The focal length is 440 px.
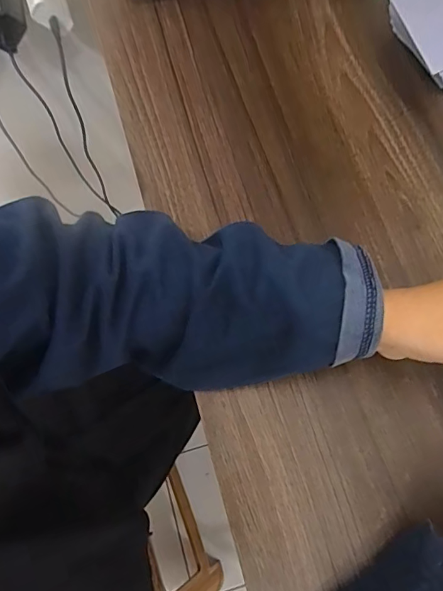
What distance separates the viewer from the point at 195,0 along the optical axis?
43.6 centimetres

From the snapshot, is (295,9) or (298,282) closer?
(298,282)

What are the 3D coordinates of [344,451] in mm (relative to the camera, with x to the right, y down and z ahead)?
(83, 105, 282)

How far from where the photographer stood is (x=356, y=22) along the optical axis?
428 mm

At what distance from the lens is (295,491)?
0.895 feet

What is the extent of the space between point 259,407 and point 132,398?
217 mm

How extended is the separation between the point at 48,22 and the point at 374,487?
22.91 inches

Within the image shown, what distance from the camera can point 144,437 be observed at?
1.468 ft

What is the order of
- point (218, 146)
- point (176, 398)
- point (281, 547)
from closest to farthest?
point (281, 547), point (218, 146), point (176, 398)

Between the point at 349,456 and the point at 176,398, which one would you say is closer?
the point at 349,456

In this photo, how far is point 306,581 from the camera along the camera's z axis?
250 mm

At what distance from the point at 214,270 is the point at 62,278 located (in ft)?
0.28

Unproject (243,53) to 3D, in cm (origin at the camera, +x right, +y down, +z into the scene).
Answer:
(2.0, -20.6, 41.3)

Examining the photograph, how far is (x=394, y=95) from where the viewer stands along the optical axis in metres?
0.40

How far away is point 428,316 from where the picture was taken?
25.2 centimetres

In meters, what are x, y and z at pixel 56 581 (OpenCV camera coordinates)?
(-0.099, 0.172, 0.250)

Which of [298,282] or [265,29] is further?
[265,29]

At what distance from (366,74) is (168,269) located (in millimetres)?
273

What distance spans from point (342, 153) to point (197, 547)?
2.388 feet

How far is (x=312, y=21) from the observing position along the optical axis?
1.398 ft

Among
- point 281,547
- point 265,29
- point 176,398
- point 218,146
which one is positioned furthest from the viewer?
point 176,398

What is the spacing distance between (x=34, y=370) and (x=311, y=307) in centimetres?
17.4

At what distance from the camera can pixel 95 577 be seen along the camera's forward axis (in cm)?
27.9
